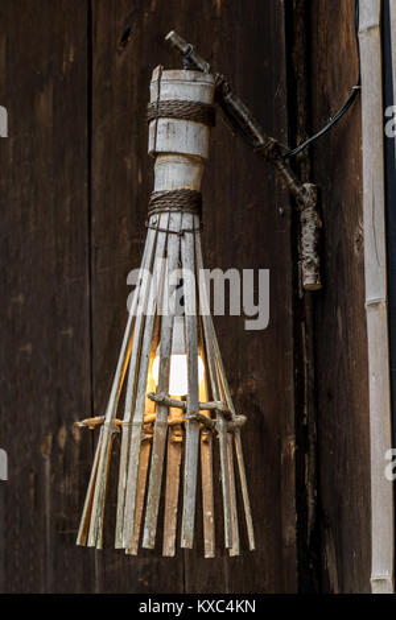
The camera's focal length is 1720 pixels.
> The bamboo lantern at <172, 356> is how far from the camera, in m? Roughly is fine. Digits only.
1.9
> What is the depth value of the glowing light bulb, in m? Roughly is fine. Digits only.
1.9
> Tell me the distance from the viewpoint to the cylindrical lantern top. Give it in m. Roughly is fine. Digits only.
2.0
> Please compare the spot at pixel <103, 116> and the bamboo slat at <161, 391> and say which is nearer to the camera.
bamboo slat at <161, 391>
> What's the distance from my viewpoint to the spot at pixel <163, 447>, in m? Roughly is fine. Digits only.
1.9
> What distance separates the spot at pixel <259, 41> from the camera, in m? Roughly is fine. Digits only.
2.2
> the depth at the spot at pixel <130, 226>, in m? Roughly is fine. Digits only.
2.4
